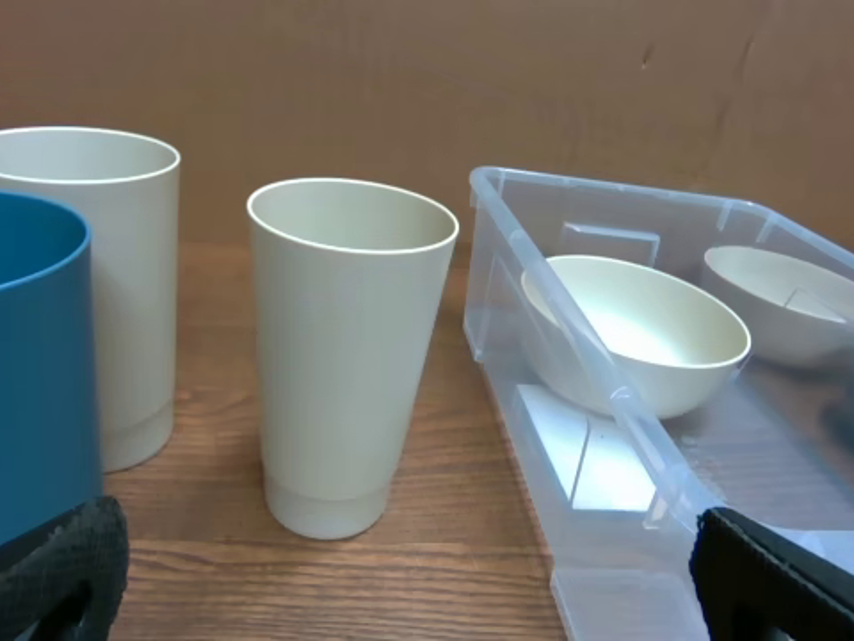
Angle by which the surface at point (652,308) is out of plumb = 39°
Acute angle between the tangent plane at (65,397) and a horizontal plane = 87°
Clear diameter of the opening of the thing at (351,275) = 8 centimeters
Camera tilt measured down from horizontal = 28°
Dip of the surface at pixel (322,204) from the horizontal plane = 74°
